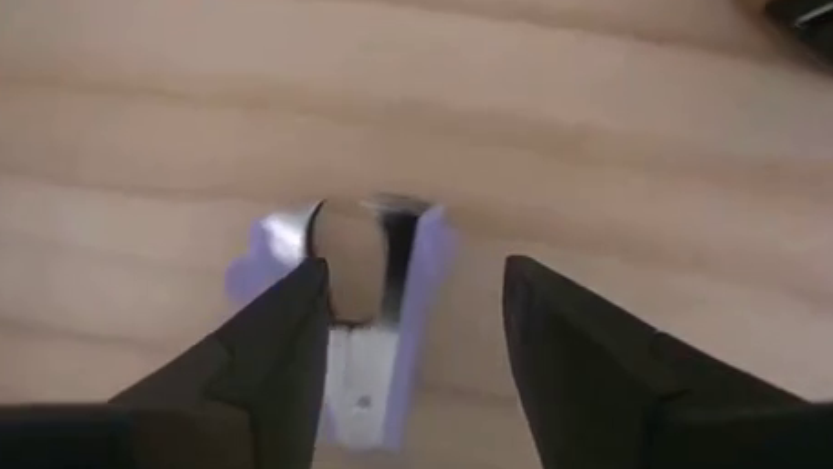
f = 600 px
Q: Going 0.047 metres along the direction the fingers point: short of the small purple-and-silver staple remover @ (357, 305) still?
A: Nope.
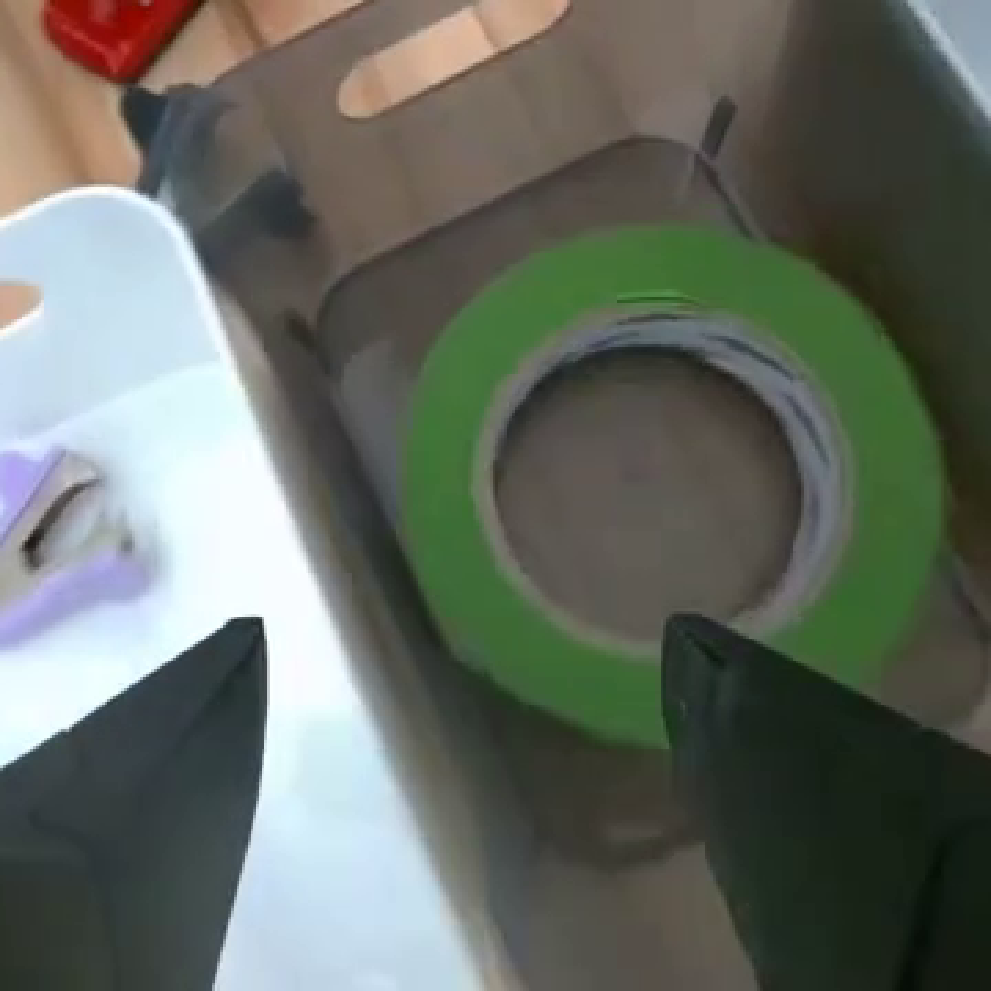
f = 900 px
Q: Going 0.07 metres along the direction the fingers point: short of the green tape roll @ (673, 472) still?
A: Yep.
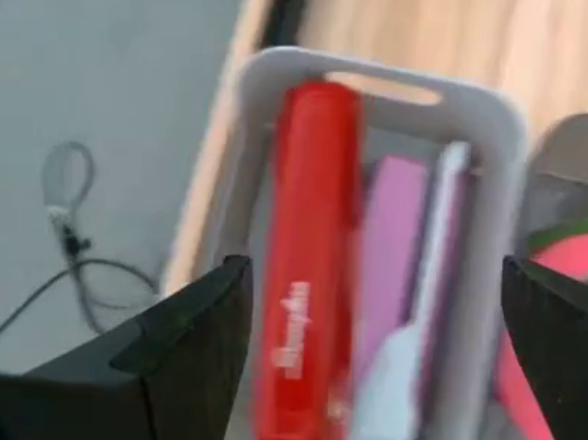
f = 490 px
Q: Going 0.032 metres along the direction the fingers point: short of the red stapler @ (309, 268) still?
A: Yep.
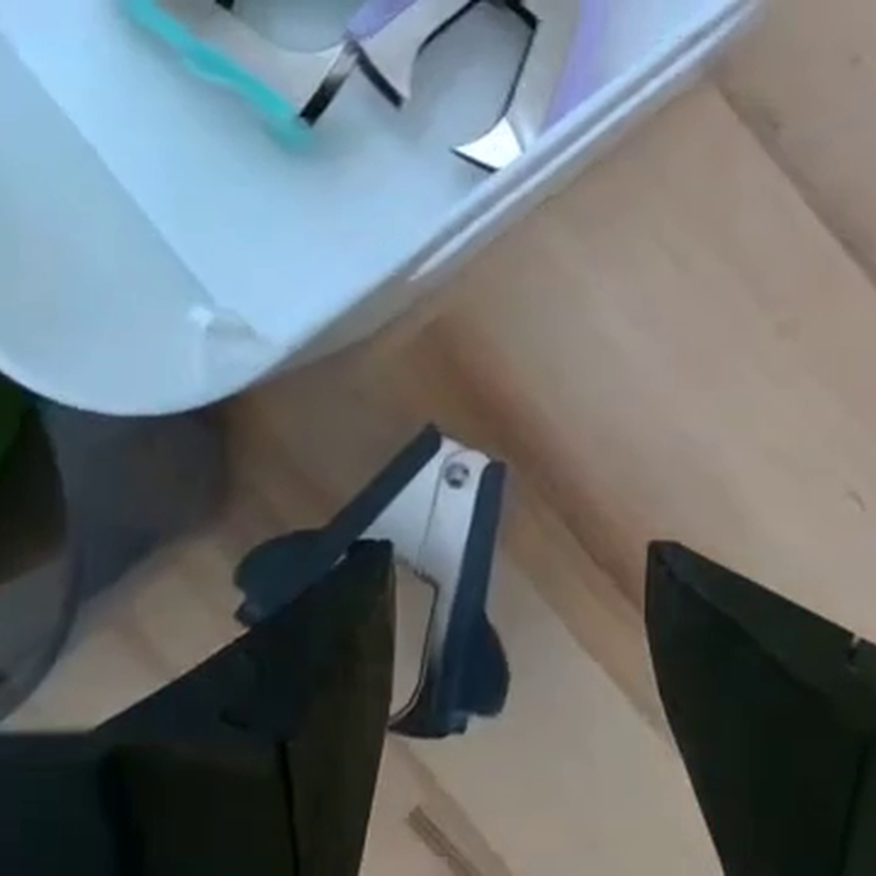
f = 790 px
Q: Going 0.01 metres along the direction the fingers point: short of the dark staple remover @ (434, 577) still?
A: Yep.
